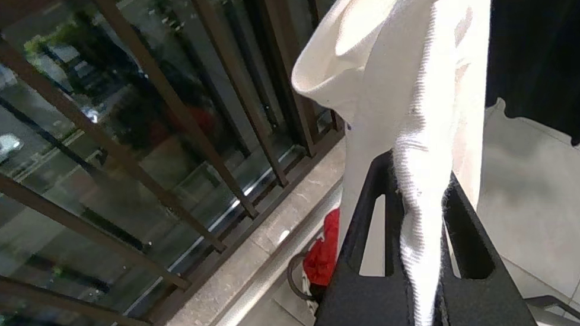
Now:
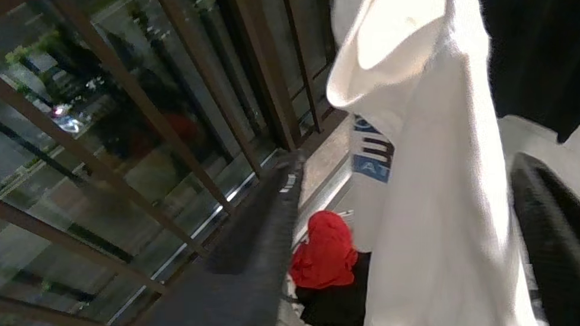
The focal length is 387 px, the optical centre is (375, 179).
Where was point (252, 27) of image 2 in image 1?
[274, 20]
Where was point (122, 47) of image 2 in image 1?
[143, 37]
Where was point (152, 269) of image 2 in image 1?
[169, 261]
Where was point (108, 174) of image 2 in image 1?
[126, 164]
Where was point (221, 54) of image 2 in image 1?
[242, 46]
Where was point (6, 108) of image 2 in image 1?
[32, 97]
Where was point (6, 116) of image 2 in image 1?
[29, 104]
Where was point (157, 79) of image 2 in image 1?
[178, 70]
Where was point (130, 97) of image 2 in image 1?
[151, 87]
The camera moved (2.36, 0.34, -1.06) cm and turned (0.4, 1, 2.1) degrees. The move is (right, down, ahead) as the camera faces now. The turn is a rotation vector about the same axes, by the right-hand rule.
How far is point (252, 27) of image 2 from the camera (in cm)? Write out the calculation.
Match in image 1: (274, 20)
Lens distortion: small
Without the rotation = (274, 20) rotated by (-0.4, -1, -2.1) degrees = (261, 26)
Disparity in x = 261 - 252 = 9 px, too small to triangulate
Depth by eye ~ 79.5 cm
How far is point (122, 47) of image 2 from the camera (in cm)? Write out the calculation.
Match in image 1: (143, 37)
Lens distortion: small
Without the rotation = (143, 37) rotated by (-0.4, -1, -2.1) degrees = (129, 47)
Disparity in x = 129 - 122 = 7 px, too small to triangulate
Depth by eye ~ 62.2 cm
